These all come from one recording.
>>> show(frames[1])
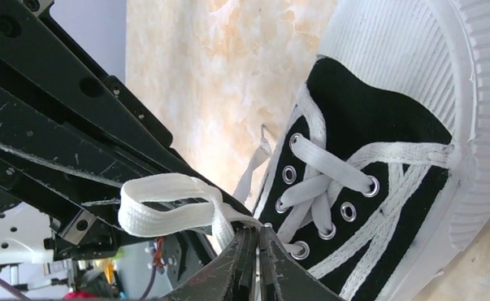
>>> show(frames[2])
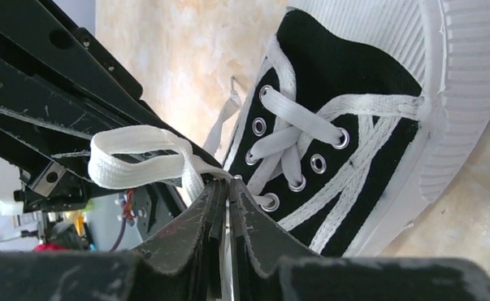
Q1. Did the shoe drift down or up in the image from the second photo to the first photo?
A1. down

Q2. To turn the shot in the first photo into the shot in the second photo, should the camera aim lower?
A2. yes

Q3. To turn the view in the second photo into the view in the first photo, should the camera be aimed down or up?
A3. up

